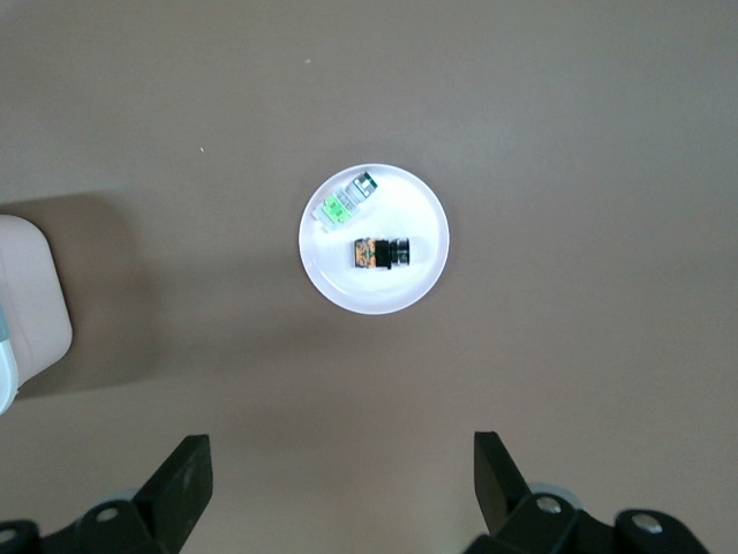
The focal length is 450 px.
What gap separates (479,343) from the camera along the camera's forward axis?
0.585 m

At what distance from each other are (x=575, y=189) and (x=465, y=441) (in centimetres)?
36.0

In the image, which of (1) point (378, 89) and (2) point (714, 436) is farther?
(2) point (714, 436)

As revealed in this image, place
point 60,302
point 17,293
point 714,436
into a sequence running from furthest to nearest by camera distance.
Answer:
point 714,436 > point 60,302 > point 17,293

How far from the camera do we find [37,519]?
2.108 feet

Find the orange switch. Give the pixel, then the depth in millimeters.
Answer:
(384, 251), 535 millimeters

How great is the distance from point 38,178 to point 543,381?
2.299 ft

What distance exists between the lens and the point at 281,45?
524 millimetres

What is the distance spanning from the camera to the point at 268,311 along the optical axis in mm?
582

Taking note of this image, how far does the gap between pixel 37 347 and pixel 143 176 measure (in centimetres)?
23.3

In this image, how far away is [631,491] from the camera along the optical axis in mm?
620

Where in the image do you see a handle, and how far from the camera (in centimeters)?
(24, 312), 48.9 centimeters

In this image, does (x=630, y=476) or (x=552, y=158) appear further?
(x=630, y=476)

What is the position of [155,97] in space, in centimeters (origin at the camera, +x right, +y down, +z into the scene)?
(-26.3, -22.0, 53.7)

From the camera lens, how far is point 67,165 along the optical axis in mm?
552

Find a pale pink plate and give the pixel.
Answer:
[393, 296]

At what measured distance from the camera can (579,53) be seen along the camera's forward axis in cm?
52.0

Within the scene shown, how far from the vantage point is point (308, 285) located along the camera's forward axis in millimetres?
575

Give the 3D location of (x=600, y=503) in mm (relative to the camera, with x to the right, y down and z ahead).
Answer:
(323, 318, 624)

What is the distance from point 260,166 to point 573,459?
0.574 m
